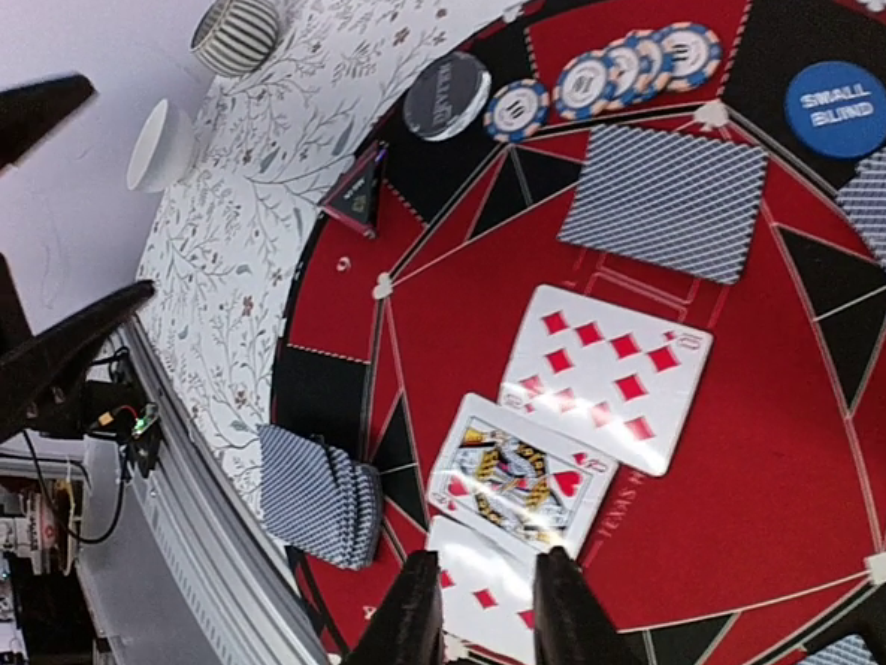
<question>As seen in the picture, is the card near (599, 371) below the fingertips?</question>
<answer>No.</answer>
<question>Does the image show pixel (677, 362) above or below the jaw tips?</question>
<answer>Above.</answer>
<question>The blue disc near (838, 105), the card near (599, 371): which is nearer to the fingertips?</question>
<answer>The card.</answer>
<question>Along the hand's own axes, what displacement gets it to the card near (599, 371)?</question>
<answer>Right by 0.049 m, down by 0.027 m, forward by 0.117 m.</answer>
